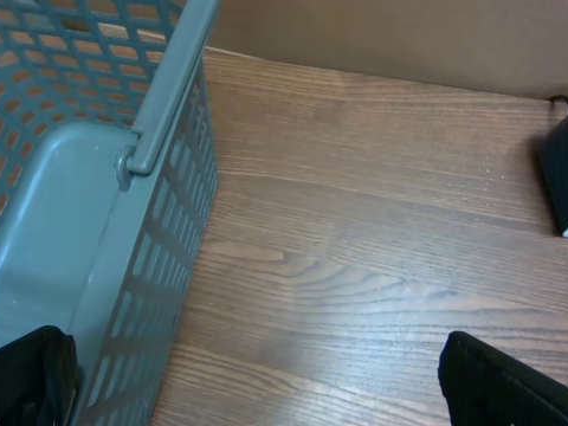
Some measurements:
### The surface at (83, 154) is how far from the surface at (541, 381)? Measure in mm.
491mm

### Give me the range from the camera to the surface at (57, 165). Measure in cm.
44.9cm

